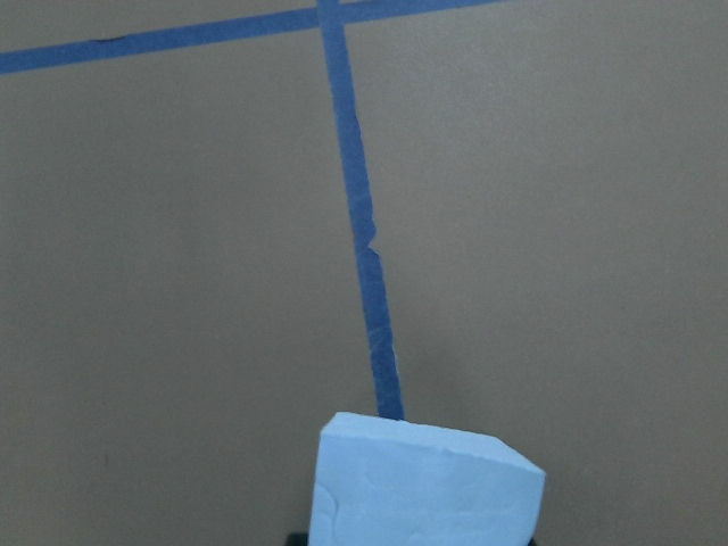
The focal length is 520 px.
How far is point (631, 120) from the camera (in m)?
0.22
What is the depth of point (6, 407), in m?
0.20
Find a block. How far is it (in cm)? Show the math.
Location: (398, 482)
Endpoints: (315, 477), (540, 500)
Apparent size = sqrt((540 - 315)**2 + (500 - 477)**2) = 226 px
True size ~ 6.0 cm
Depth = focal length * true size / apparent size = 520 * 6.0 / 226 = 13.8 cm
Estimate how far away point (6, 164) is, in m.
0.22
